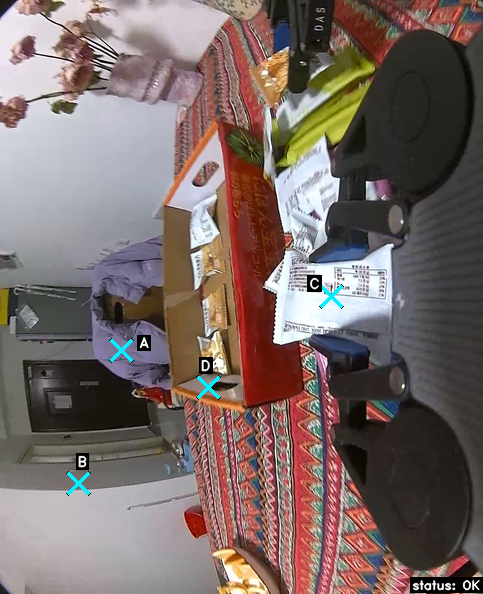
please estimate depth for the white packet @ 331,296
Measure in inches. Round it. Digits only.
5
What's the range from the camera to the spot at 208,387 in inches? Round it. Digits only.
14
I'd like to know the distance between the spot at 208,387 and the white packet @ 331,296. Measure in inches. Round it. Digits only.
10
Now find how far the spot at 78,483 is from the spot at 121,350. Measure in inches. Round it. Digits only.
80
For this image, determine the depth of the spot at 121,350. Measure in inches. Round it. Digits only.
42
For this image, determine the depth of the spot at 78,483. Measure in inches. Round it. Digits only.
72
